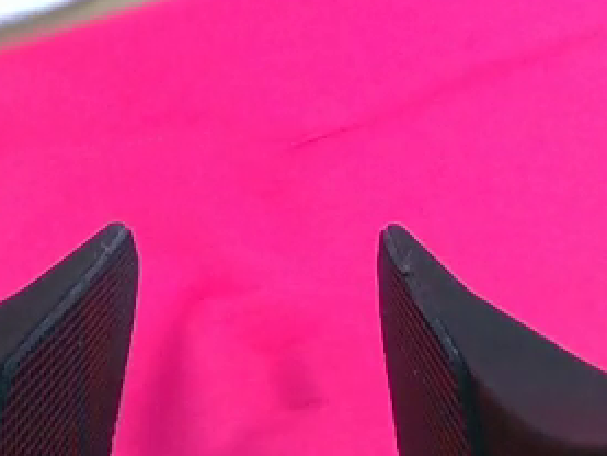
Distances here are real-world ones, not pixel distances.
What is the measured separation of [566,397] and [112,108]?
0.32 m

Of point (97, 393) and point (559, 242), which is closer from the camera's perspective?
point (97, 393)

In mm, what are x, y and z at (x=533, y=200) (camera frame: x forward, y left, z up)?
(410, -109, 14)

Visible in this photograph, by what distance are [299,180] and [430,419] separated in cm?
29.2

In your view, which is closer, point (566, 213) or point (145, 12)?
point (145, 12)

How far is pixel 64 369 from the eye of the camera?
10.3 centimetres

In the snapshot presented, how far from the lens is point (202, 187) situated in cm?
37.4

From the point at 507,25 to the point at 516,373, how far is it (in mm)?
366

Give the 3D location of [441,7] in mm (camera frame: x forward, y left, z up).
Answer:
(416, -68, 109)

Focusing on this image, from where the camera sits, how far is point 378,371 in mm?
378

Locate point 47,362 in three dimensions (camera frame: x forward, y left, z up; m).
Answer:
(0.096, 0.028, -0.015)

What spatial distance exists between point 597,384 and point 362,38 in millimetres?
337

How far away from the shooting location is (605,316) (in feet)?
1.35

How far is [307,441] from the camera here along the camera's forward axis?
0.37 meters

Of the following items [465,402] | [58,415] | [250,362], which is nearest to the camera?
[465,402]

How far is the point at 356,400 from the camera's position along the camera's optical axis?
374 mm

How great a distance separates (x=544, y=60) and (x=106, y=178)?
8.79 inches

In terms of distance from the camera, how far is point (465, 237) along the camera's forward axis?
39.9cm

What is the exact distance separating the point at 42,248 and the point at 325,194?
12.4cm

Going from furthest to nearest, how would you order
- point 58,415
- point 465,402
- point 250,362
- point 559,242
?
point 559,242
point 250,362
point 58,415
point 465,402

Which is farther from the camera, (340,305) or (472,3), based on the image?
(472,3)

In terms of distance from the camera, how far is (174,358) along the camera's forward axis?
0.36 meters

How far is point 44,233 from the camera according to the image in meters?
0.36
